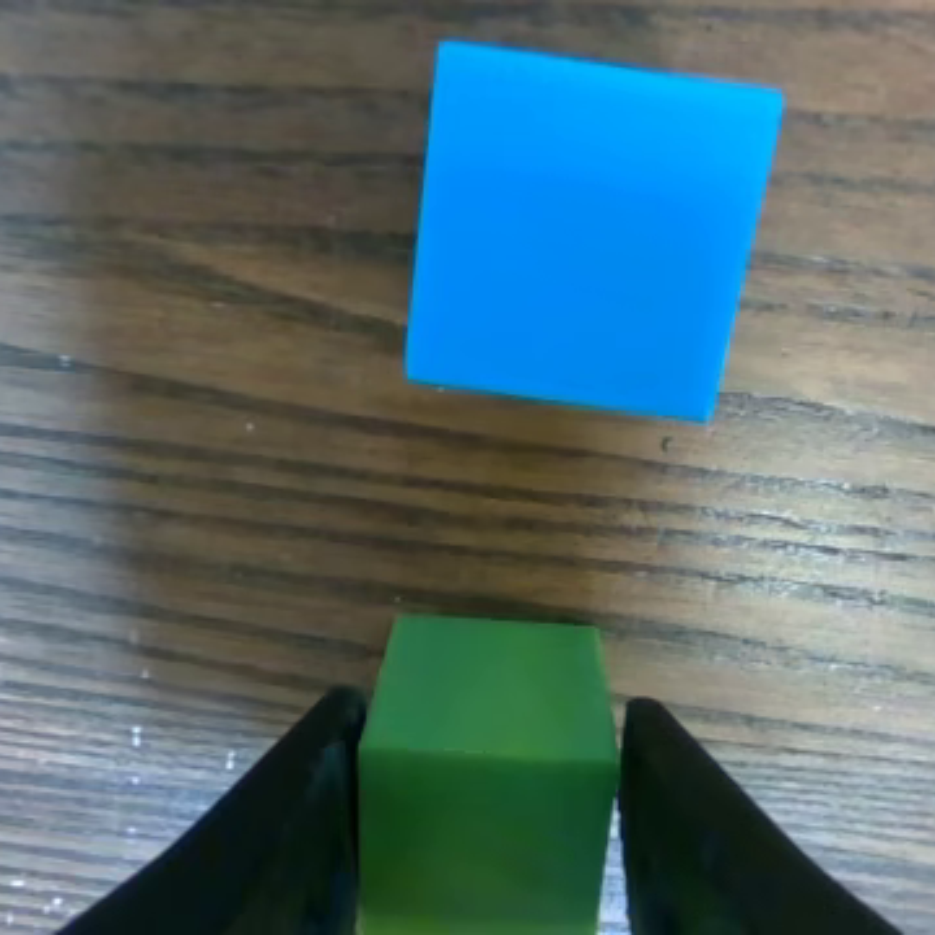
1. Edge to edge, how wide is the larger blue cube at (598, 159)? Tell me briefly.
I'd say 2.7 cm.
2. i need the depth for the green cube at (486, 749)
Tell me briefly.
Roughly 8.2 cm from the viewpoint.
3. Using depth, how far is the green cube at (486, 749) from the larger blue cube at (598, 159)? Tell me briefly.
Best guess: 5.4 cm.
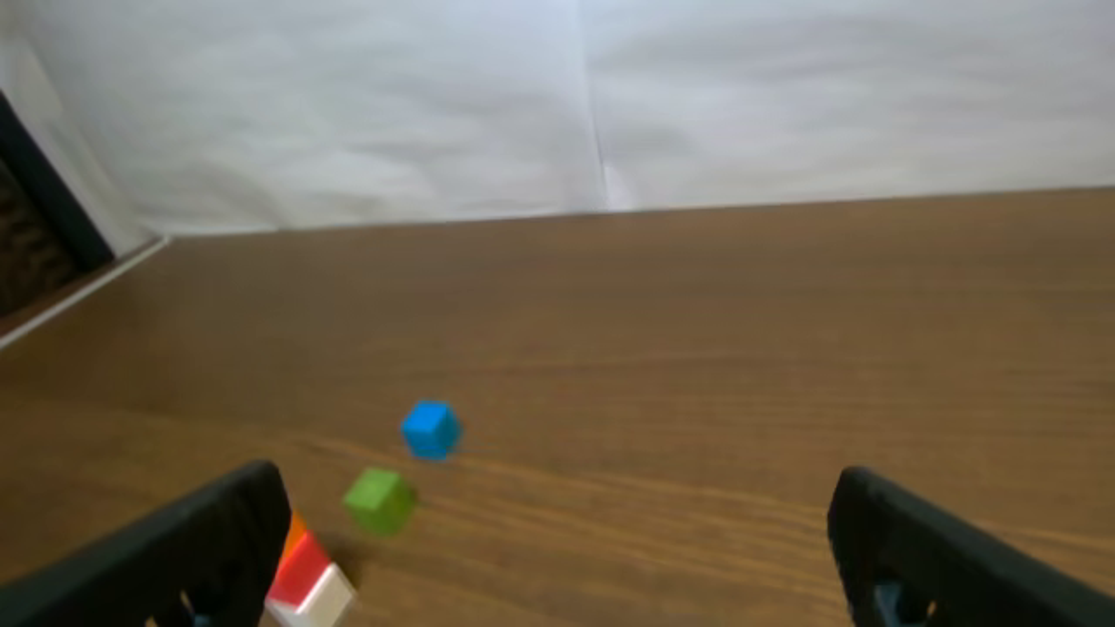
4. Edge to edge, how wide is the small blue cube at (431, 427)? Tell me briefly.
I'd say 3.7 cm.
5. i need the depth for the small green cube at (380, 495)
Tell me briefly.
Roughly 33.4 cm from the viewpoint.
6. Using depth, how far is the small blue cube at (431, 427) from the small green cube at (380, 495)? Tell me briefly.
Best guess: 5.7 cm.
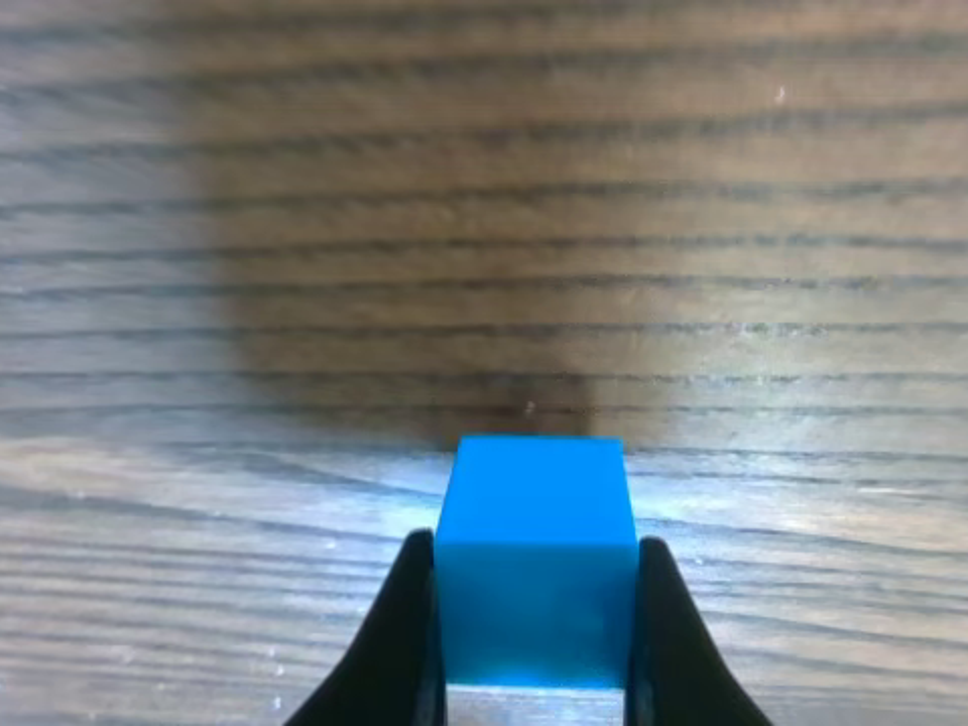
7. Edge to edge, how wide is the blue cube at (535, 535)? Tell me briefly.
I'd say 2.5 cm.
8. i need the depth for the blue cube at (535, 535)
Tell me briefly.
Roughly 8.4 cm from the viewpoint.
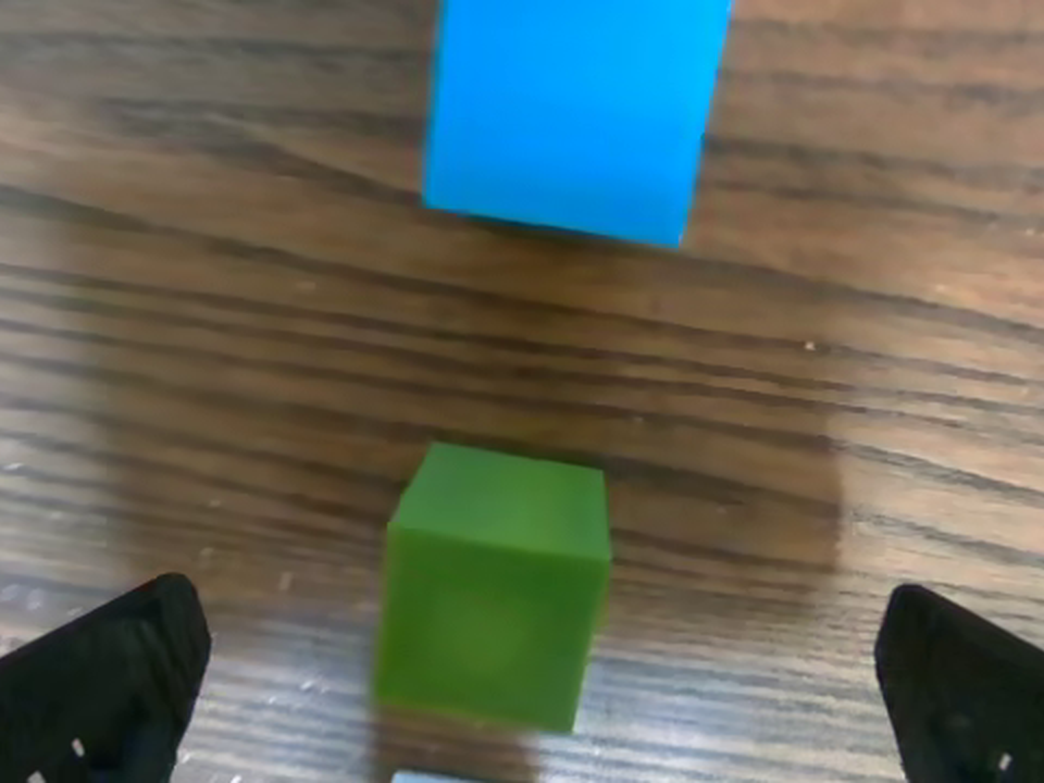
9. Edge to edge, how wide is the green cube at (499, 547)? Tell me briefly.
I'd say 2.5 cm.
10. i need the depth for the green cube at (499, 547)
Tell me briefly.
Roughly 8.1 cm from the viewpoint.
